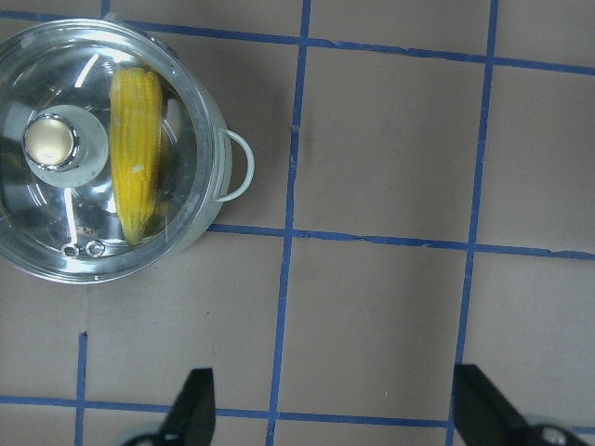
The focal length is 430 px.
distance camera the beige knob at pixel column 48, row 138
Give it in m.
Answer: 0.338 m, roughly.
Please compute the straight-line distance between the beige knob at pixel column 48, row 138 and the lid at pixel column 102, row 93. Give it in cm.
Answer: I get 16.8 cm.
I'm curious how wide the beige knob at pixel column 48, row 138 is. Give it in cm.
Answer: I'd put it at 3.9 cm.
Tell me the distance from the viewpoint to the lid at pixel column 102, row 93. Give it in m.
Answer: Estimated at 0.485 m.
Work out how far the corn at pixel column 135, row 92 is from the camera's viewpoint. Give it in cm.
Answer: About 43.3 cm.
